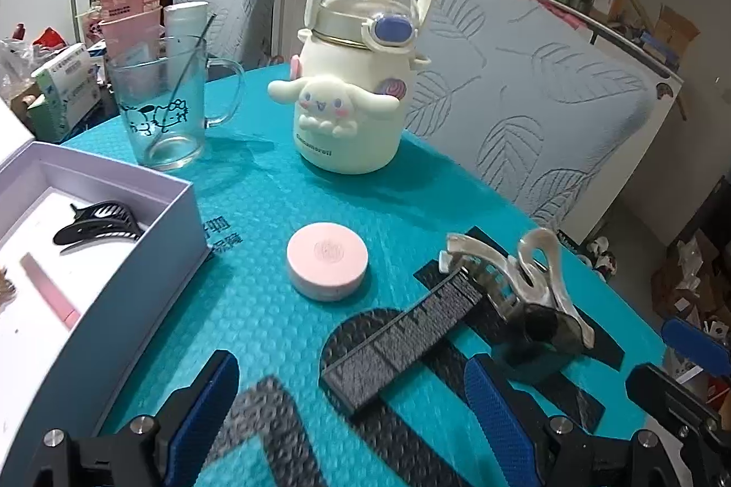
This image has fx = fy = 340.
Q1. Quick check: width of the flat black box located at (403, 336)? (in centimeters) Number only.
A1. 2.8

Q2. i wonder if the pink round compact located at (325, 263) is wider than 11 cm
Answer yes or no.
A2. No

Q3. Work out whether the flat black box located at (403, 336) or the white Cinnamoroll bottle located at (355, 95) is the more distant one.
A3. white Cinnamoroll bottle

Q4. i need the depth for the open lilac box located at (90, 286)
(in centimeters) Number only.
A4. 18.4

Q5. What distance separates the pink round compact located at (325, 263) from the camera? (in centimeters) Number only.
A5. 20.1

